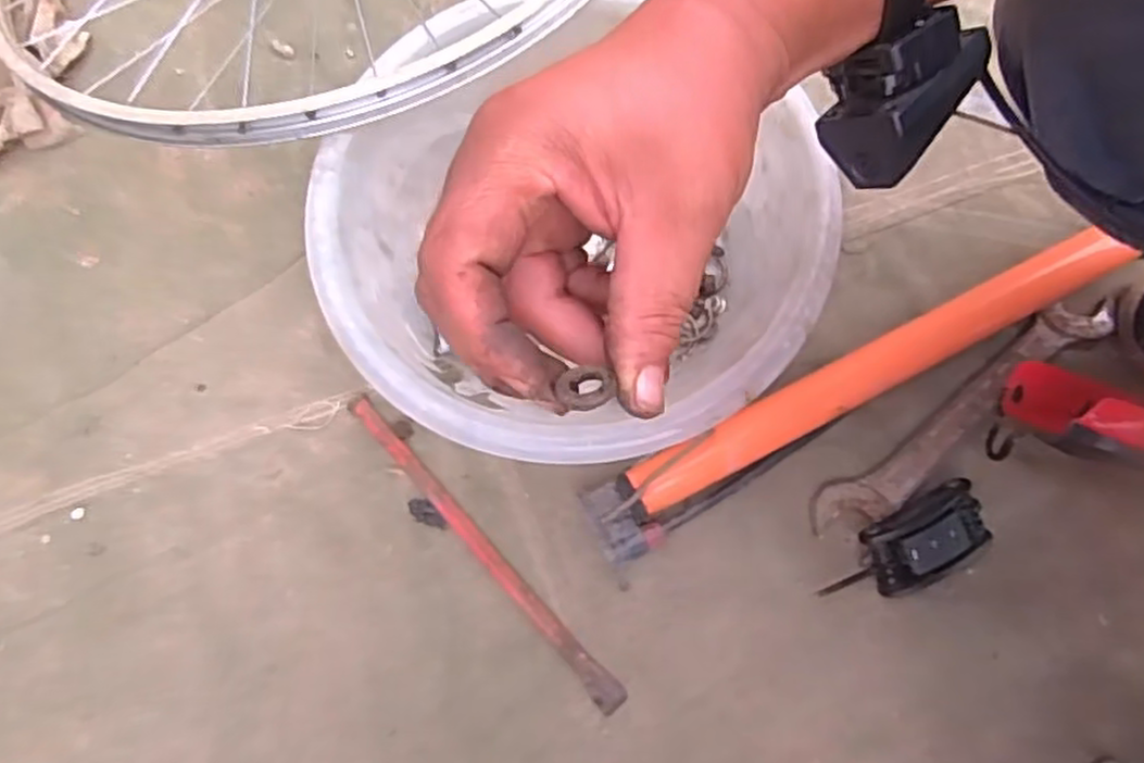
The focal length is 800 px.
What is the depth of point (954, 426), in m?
0.567
